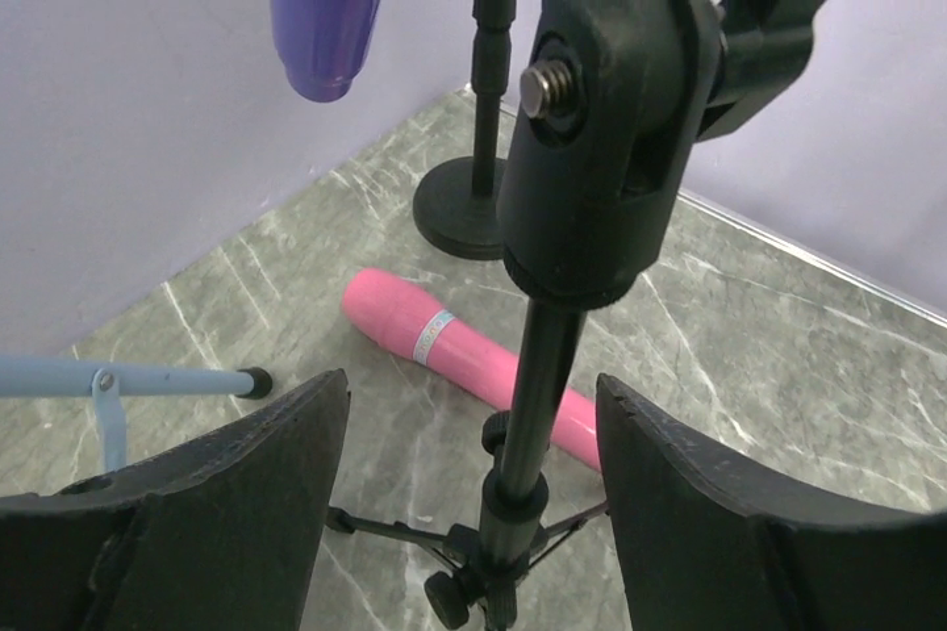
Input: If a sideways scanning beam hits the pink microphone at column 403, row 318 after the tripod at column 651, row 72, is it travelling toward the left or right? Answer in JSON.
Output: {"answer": "left"}
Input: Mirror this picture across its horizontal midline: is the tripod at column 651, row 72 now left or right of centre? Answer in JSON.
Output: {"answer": "right"}
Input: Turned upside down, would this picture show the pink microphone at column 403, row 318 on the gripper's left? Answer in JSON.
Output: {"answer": "no"}
